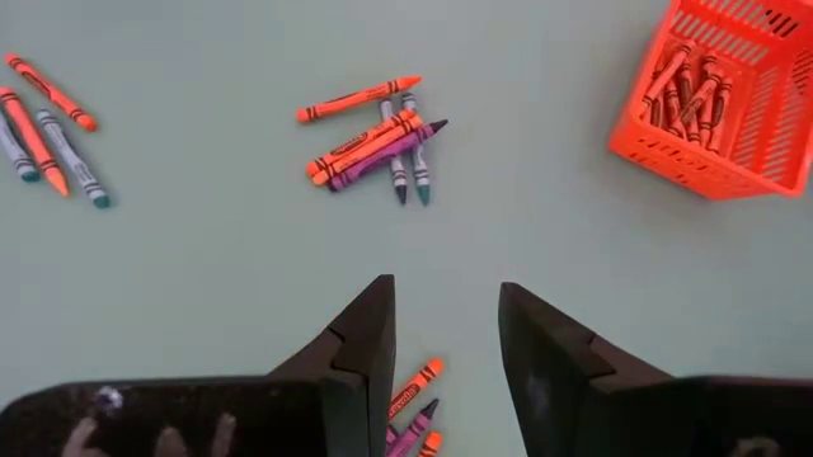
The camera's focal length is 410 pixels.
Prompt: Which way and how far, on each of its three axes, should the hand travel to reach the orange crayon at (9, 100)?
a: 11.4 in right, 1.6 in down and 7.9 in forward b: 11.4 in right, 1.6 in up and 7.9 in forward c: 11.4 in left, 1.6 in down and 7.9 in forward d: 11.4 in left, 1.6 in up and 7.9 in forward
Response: d

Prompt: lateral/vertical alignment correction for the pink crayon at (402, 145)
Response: 0.7 in left and 0.4 in up

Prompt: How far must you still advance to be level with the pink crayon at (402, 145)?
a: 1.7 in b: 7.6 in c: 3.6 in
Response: b

